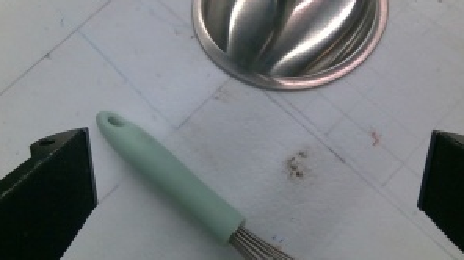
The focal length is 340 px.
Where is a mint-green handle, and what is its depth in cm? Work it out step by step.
Position in the image: (168, 174)
Opposite edges: (99, 113), (234, 232)
Span in pixels = sqrt((234 - 99)^2 + (232 - 113)^2) = 180 px
True span ≈ 12.3 cm
Depth = focal length * true span / span in pixels = 340 * 12.3 / 180 = 23.2 cm
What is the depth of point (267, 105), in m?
0.241
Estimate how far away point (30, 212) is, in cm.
6.9
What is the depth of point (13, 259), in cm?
6.3
